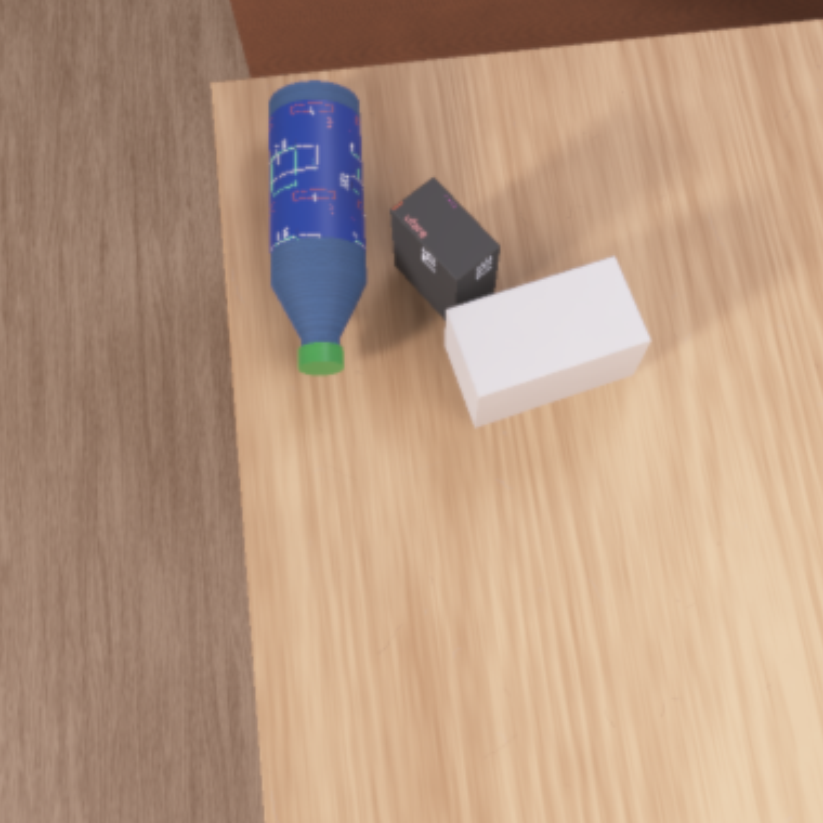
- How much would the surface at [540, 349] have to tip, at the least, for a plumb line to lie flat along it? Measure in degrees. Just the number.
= 90
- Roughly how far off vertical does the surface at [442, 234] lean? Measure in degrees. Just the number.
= 90
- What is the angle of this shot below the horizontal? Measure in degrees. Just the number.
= 74
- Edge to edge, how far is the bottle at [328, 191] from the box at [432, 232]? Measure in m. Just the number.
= 0.019
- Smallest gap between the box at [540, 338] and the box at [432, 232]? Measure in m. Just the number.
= 0.008
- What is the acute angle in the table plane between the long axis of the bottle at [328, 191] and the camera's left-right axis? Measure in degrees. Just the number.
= 87
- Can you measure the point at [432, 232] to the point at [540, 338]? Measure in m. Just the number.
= 0.096
